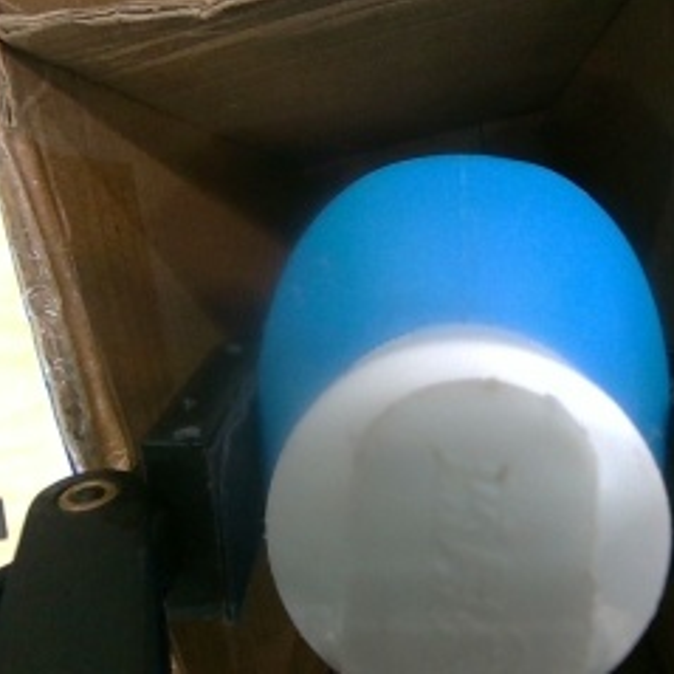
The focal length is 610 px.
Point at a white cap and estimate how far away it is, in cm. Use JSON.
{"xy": [469, 511], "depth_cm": 6.1}
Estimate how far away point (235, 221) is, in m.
0.149
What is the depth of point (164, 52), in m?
0.087
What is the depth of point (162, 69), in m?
0.094
